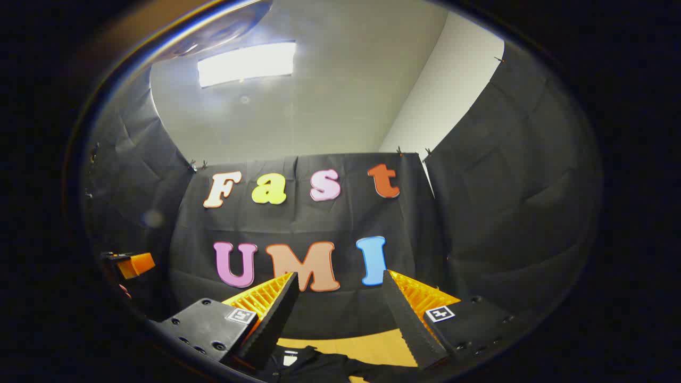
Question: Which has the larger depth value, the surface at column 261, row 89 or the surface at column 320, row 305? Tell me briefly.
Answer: The more distant is the surface at column 261, row 89.

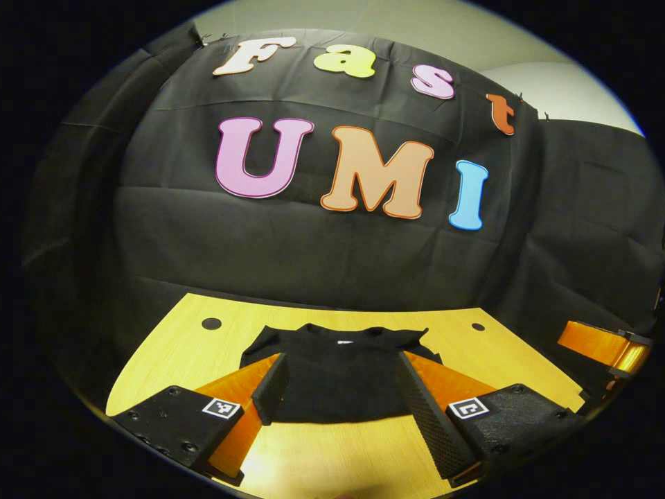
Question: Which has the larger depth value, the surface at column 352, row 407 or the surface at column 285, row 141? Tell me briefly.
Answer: The more distant is the surface at column 285, row 141.

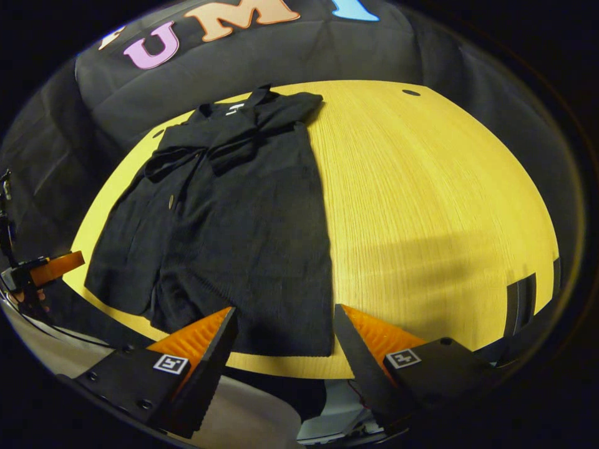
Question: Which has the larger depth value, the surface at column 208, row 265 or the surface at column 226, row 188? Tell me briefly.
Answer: The more distant is the surface at column 226, row 188.

